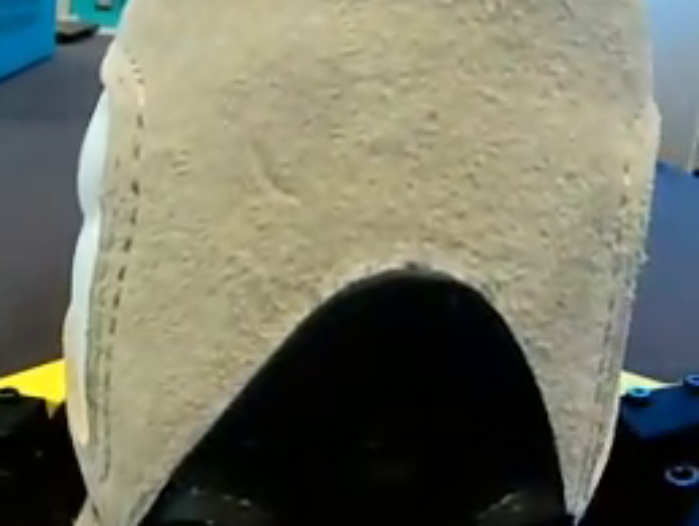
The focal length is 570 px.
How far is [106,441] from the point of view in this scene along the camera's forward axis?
61mm

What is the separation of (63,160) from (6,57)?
28.2 cm

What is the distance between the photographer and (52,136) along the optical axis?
13.08 inches

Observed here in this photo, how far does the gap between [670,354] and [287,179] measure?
0.188 m

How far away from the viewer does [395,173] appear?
58 millimetres

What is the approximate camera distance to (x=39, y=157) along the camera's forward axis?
0.957 ft

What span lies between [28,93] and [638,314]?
489 mm

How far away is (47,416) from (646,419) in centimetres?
8.9

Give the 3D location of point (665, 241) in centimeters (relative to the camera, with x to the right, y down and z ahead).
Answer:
(18.2, -0.4, 29.6)

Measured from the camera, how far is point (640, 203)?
63 mm

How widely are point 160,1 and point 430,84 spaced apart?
1.24 inches

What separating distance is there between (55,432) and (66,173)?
0.239m

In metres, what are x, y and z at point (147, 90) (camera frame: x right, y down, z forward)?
(-0.022, -0.018, 0.057)

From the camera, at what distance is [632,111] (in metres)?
0.060

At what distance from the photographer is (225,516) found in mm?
53

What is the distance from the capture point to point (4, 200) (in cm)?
23.3

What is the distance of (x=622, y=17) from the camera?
5.8 cm

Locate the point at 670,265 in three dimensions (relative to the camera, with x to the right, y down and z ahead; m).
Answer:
(0.167, 0.009, 0.266)
